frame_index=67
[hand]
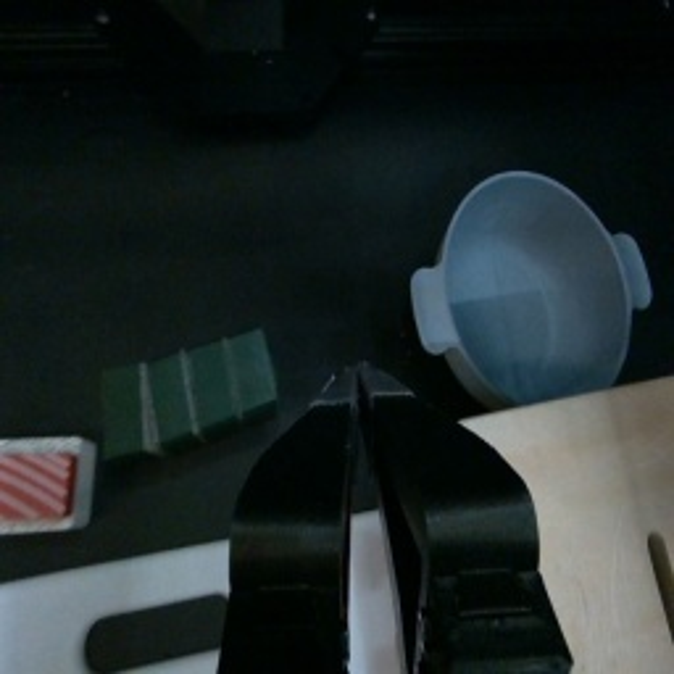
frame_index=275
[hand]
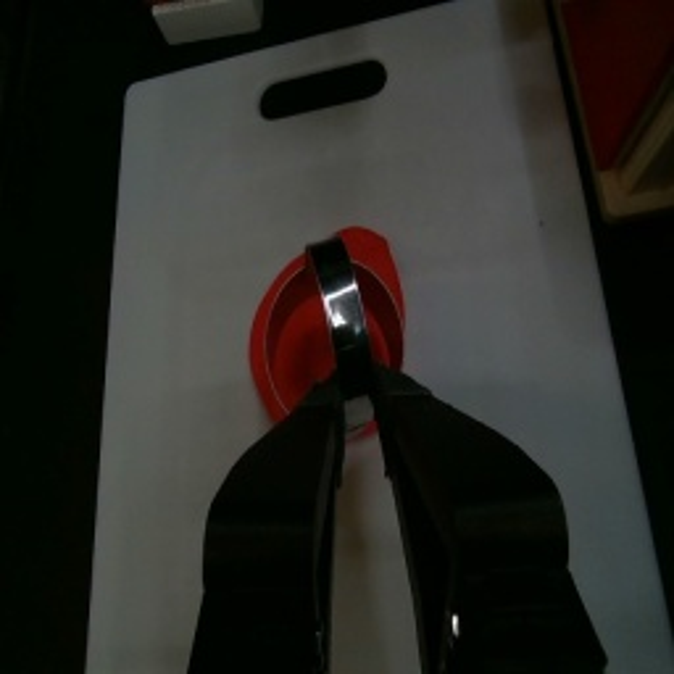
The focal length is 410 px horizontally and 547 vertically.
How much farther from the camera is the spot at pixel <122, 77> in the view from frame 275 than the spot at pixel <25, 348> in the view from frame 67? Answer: 41 mm
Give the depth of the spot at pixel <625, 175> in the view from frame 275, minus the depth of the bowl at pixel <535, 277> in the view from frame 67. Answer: -102 mm
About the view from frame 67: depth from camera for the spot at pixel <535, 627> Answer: around 64 mm
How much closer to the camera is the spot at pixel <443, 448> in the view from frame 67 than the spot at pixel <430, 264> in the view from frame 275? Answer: 138 mm
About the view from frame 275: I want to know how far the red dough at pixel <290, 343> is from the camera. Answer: around 212 mm
